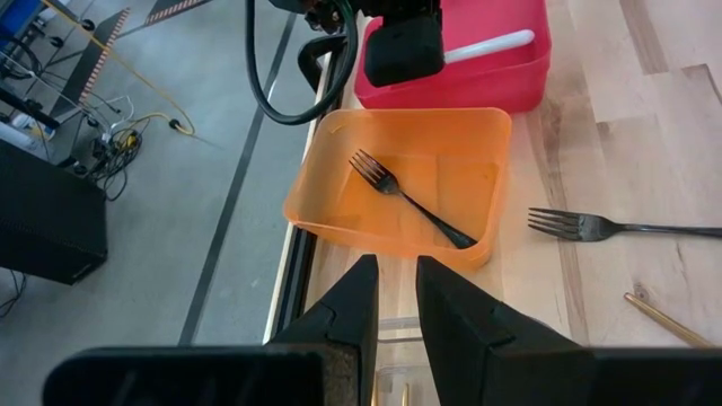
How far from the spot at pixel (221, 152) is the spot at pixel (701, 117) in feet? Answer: 6.5
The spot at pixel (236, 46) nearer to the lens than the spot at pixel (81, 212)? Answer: No.
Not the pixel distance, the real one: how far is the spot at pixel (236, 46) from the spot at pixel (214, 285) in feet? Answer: 5.6
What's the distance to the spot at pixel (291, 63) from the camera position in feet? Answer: 6.9
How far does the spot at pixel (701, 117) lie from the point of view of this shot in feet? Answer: 0.9
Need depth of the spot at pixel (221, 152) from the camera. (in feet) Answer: 6.5
